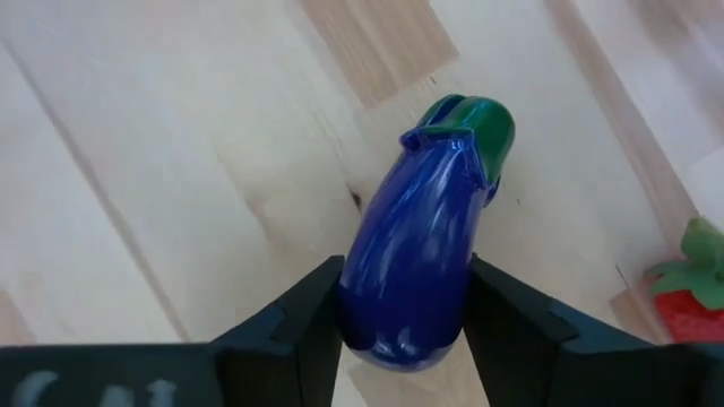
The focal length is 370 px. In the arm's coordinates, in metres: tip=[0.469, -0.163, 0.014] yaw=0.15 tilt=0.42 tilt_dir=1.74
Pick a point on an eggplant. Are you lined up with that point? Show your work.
Eggplant: at (417, 260)
Spot straight below the gripper: (399, 271)
Error right in the image ≈ 0.002 m
Error up in the image ≈ 0.006 m
Image right, in the arm's axes = (cos(yaw), sin(yaw)) = (cos(0.15), sin(0.15)) = (0.989, 0.149)
Image up, in the arm's axes = (-sin(yaw), cos(yaw)) = (-0.149, 0.989)
Move = error right × image right + error up × image up = 0.002 × (0.989, 0.149) + 0.006 × (-0.149, 0.989) = (0.001, 0.006) m
Target = tip + move = (0.469, -0.163) + (0.001, 0.006) = (0.470, -0.157) m
Length of the move = √(0.001² + 0.006²) = 0.006 m
Lined up (within 0.02 m)? 0.006 < 0.02, so yes
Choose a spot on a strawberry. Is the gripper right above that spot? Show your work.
Strawberry: at (688, 296)
Spot straight below the gripper: (399, 271)
Error right in the image ≈ 0.090 m
Error up in the image ≈ -0.009 m
Image right, in the arm's axes = (cos(yaw), sin(yaw)) = (cos(0.15), sin(0.15)) = (0.989, 0.149)
Image up, in the arm's axes = (-sin(yaw), cos(yaw)) = (-0.149, 0.989)
Move = error right × image right + error up × image up = 0.090 × (0.989, 0.149) + (-0.009) × (-0.149, 0.989) = (0.090, 0.005) m
Target = tip + move = (0.469, -0.163) + (0.090, 0.005) = (0.559, -0.158) m
Length of the move = √(0.090² + 0.005²) = 0.090 m
Lined up (within 0.02 m)? 0.090 ≥ 0.02, so no
